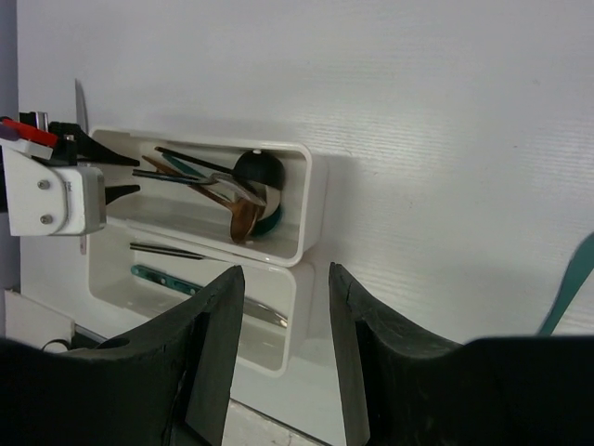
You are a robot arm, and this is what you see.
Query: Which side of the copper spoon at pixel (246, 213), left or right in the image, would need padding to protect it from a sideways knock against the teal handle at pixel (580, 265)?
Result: right
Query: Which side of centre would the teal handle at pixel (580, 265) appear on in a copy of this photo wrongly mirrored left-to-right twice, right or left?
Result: right
